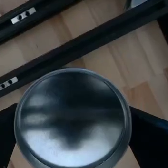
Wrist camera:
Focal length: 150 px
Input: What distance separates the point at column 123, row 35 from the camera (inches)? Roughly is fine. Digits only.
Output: 7
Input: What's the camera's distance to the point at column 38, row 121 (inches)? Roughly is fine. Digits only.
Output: 3
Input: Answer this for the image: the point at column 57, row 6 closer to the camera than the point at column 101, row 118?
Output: No.
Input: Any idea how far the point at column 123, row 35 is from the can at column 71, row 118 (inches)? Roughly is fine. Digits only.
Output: 5
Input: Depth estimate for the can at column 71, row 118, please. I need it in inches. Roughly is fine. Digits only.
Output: 3
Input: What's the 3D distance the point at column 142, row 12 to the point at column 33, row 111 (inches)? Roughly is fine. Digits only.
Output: 6
